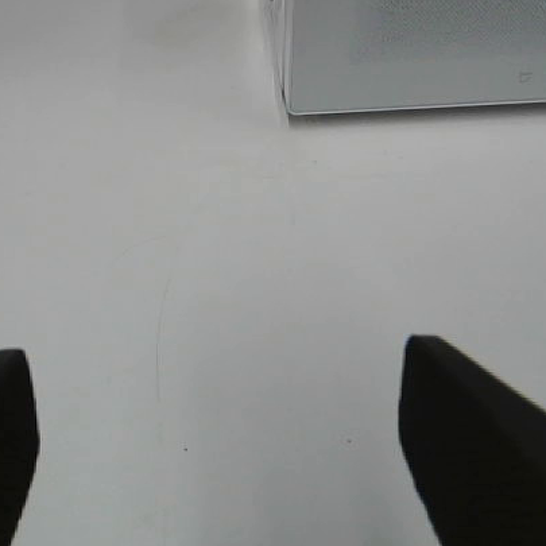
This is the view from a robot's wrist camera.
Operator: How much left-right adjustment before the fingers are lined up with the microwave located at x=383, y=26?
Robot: 0.119 m right
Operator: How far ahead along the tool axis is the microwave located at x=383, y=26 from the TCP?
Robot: 0.376 m
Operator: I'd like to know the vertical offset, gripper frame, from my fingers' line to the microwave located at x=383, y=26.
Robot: 0.046 m up
